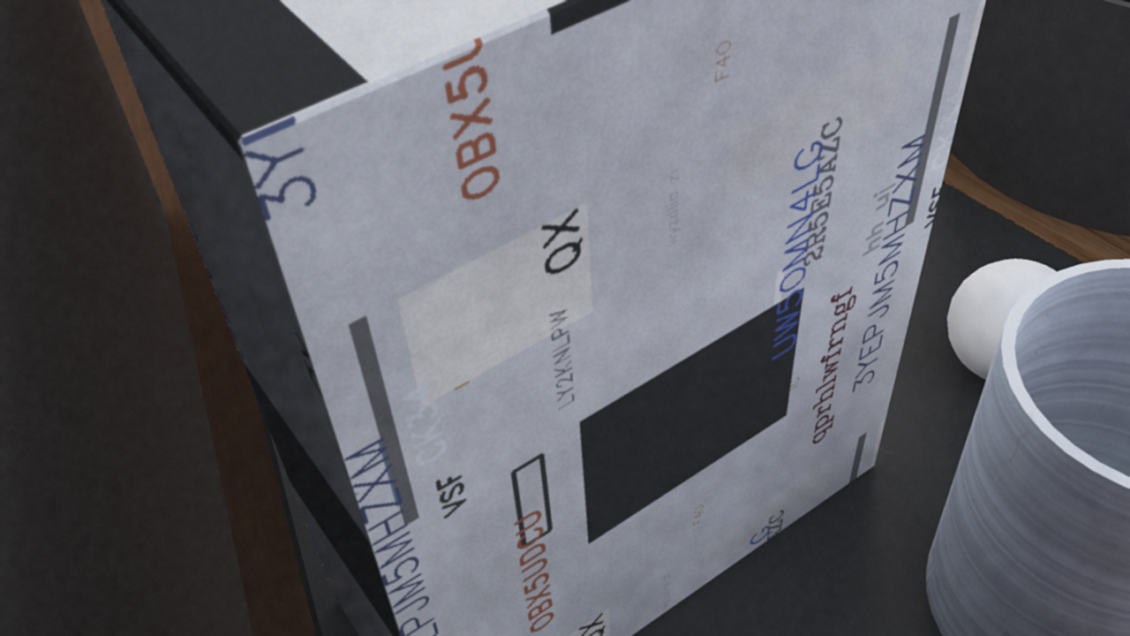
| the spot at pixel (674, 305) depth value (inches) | 9 |
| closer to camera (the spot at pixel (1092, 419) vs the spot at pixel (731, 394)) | spot at pixel (731, 394) |
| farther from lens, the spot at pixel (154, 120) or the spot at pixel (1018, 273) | spot at pixel (1018, 273) |
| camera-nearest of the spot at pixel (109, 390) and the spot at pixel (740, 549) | spot at pixel (740, 549) |
